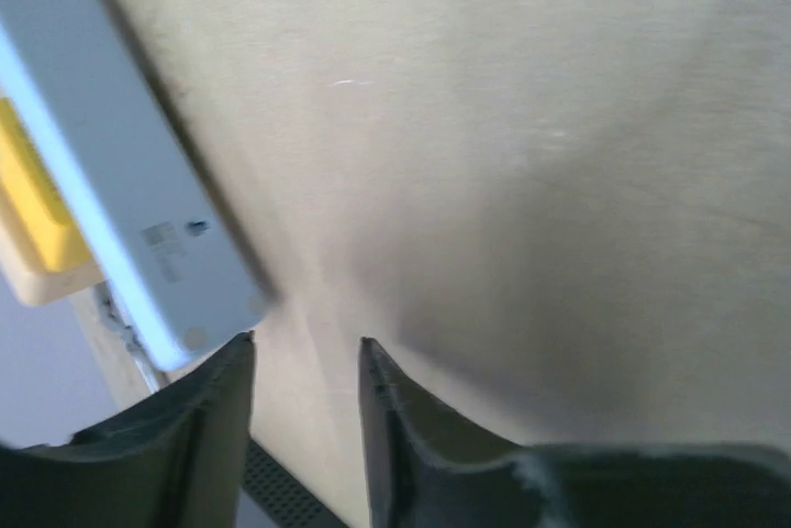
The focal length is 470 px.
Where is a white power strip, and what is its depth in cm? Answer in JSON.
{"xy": [55, 50], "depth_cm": 17.4}
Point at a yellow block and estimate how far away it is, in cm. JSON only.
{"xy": [39, 206], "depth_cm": 18.8}
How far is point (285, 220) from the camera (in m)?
0.170
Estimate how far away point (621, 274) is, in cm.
9.4
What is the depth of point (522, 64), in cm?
9.1
